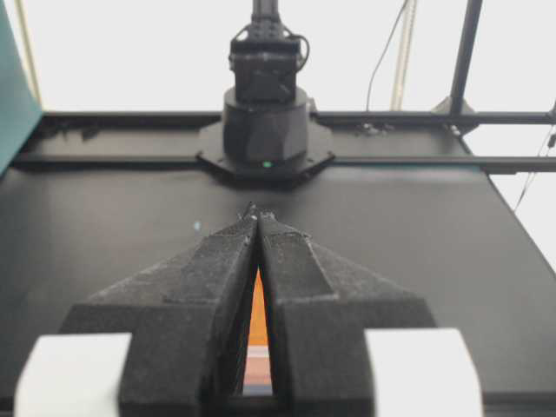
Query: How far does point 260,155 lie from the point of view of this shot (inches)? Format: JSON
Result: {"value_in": 28.1}
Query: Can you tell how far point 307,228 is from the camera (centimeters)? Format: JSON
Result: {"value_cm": 62.9}
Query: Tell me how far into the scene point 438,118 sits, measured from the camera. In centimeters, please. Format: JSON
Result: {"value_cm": 86.3}
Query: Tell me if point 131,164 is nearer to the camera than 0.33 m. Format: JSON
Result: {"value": false}
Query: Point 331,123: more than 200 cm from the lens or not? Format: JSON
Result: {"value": false}
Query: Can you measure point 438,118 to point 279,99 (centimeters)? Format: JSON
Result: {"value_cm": 30.6}
